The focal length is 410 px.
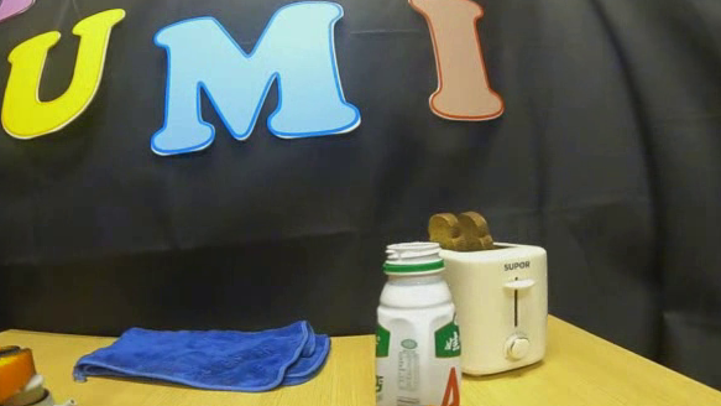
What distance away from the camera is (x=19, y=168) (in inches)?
22.19

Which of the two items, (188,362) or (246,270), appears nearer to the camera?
(188,362)

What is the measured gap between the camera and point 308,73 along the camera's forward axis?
626mm

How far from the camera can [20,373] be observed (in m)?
0.187

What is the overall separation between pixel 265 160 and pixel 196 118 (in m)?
0.144

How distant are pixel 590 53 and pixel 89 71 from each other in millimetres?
1005

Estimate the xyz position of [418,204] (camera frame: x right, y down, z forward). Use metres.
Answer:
(0.096, 0.002, 0.649)

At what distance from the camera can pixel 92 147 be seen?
58.1 centimetres

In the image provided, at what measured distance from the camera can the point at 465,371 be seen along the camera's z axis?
0.423m

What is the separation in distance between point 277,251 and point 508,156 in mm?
447

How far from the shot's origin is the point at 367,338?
2.012 feet

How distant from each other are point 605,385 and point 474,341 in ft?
0.570

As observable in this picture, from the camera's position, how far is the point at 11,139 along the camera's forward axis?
1.852ft

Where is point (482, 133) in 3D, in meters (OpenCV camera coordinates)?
(0.220, -0.144, 0.677)

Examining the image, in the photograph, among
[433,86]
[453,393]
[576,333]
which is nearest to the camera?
[453,393]

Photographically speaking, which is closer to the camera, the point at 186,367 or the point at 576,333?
the point at 186,367

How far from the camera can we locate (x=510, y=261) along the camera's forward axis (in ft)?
1.369

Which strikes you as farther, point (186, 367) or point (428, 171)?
point (428, 171)

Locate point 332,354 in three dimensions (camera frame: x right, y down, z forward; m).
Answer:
(-0.038, 0.249, 0.535)

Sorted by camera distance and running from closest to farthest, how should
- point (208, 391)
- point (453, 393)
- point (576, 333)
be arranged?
1. point (453, 393)
2. point (208, 391)
3. point (576, 333)

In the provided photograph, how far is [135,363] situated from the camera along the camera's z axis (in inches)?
16.45

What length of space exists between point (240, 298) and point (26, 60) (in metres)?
0.769

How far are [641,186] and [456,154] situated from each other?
0.392 metres
